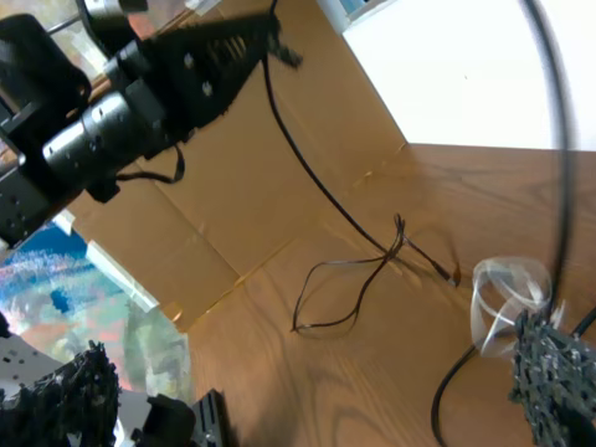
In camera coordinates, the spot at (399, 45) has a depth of eighty-seven centimetres.
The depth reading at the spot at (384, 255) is seventy-seven centimetres.
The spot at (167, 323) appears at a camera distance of one hundred seven centimetres.
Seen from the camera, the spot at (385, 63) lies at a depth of ninety-seven centimetres.
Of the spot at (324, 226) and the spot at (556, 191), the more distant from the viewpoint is the spot at (324, 226).
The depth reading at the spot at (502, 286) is fifty-four centimetres.
